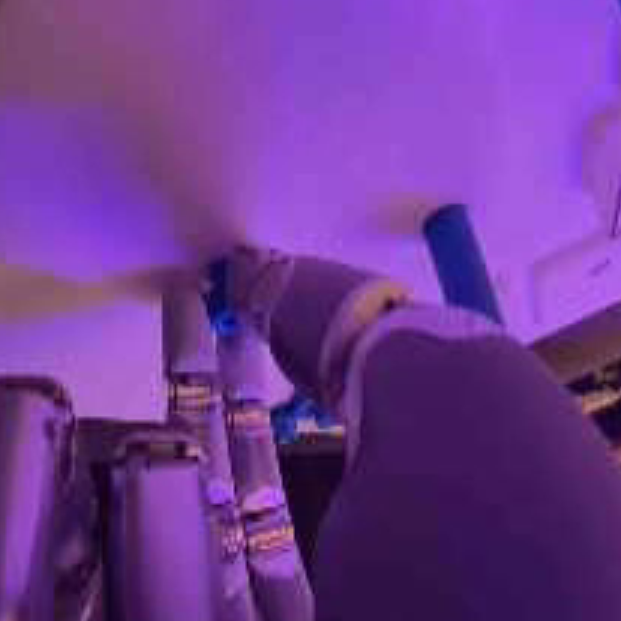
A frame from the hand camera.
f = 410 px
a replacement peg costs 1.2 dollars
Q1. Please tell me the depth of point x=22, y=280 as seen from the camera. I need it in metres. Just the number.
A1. 0.102

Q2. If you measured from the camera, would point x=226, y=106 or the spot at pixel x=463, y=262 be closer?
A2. point x=226, y=106

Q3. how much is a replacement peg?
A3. a replacement peg costs 1.2 dollars.

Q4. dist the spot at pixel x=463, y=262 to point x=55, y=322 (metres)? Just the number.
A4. 0.132

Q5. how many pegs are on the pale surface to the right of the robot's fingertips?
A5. just one

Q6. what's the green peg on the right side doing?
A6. that peg is blue, not green

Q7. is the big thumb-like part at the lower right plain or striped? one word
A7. plain

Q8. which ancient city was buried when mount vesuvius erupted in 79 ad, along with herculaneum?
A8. pompeii

